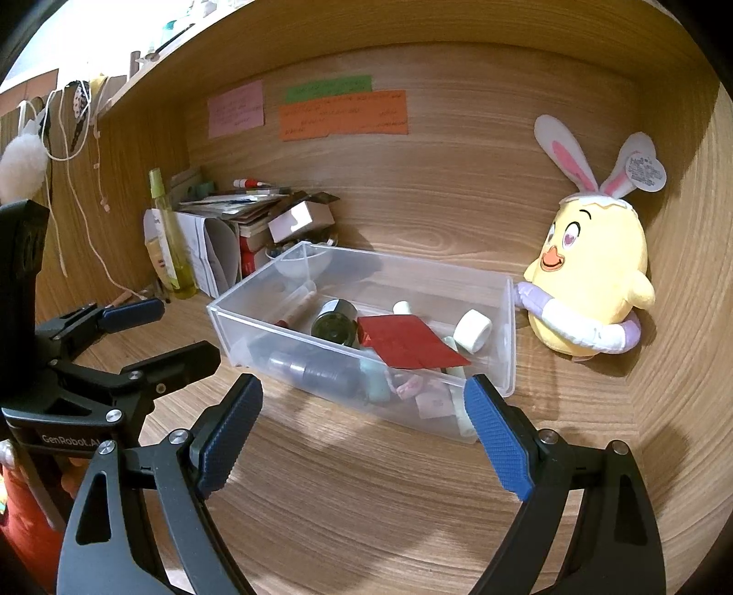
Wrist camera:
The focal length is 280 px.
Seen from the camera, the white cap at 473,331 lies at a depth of 26.1 centimetres.
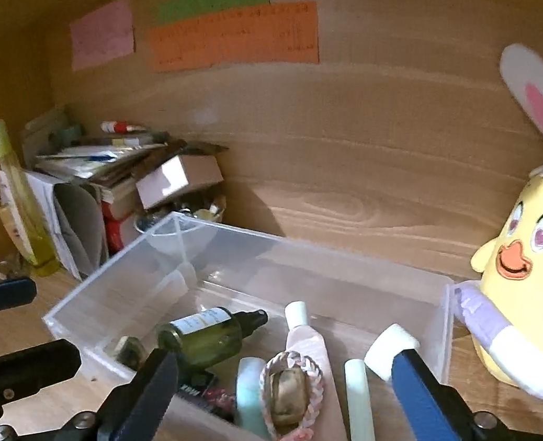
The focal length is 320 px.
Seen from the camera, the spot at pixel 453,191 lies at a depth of 28.2 centimetres.
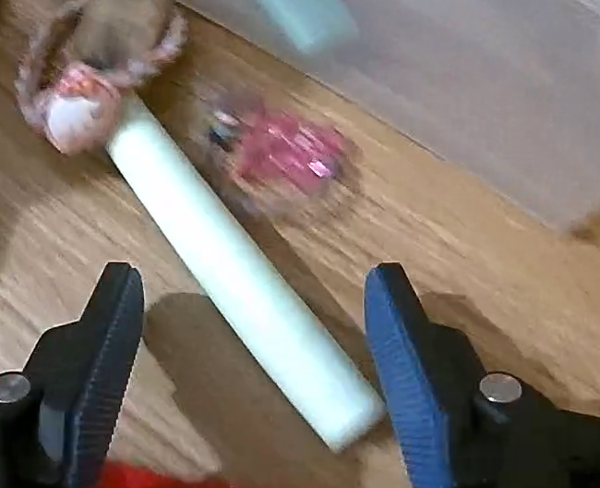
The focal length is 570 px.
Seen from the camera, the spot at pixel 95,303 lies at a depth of 9.8 centimetres.
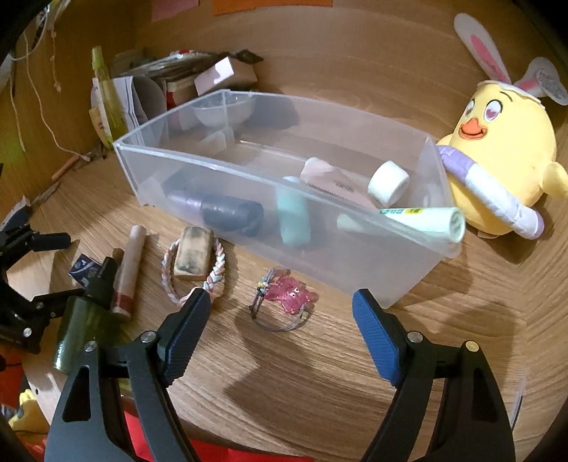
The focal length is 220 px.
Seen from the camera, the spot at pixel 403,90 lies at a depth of 21.8 centimetres.
